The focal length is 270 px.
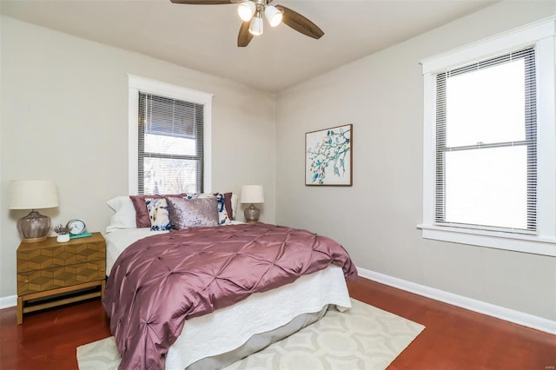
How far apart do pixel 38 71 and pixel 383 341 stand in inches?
157

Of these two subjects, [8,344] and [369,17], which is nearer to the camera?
[8,344]

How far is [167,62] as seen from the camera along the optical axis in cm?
350

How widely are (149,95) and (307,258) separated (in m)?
2.87

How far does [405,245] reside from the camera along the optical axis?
118 inches

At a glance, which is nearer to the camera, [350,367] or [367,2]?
[350,367]

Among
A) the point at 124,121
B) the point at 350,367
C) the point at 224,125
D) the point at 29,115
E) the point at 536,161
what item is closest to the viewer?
the point at 350,367

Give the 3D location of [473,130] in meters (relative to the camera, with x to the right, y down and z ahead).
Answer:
(1.87, -0.52, 2.54)

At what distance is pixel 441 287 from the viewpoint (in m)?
2.70

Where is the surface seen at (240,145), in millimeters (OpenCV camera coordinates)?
(-605, -633, 4258)

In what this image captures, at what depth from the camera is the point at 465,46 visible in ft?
8.31

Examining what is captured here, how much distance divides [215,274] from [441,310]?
2.18 m

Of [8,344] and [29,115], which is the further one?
[29,115]

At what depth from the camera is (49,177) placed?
8.90 feet

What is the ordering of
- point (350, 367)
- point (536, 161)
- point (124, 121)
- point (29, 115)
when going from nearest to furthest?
point (350, 367) → point (536, 161) → point (29, 115) → point (124, 121)

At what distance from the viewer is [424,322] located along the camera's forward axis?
2.26m

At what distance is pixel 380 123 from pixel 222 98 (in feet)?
7.56

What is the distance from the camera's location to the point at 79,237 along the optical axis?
2.64m

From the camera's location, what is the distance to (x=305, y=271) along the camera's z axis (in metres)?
2.04

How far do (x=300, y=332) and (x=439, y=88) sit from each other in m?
2.71

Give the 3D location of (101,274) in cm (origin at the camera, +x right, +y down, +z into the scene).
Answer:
(-172, 87, 259)

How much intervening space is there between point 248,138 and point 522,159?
3.36 m

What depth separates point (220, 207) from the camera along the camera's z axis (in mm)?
3318
